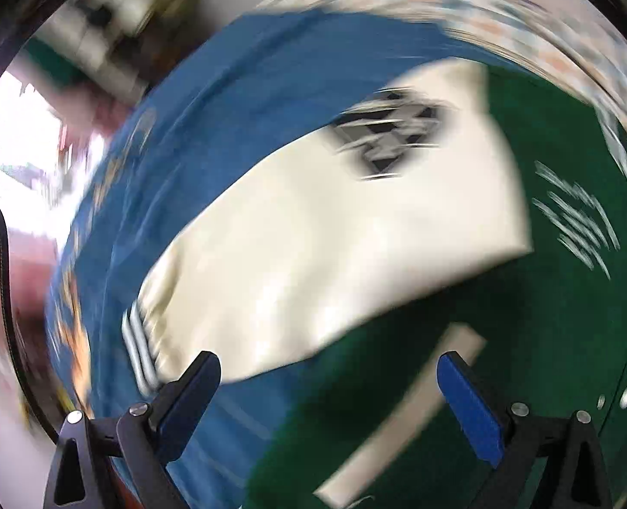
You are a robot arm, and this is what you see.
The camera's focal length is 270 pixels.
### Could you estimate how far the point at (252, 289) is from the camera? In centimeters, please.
20.2 centimeters

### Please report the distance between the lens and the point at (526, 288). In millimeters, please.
145 millimeters

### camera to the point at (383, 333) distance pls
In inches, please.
6.5 inches

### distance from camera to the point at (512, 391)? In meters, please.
0.126 meters

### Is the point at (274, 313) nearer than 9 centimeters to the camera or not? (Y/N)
N

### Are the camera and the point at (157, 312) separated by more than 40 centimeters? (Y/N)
N

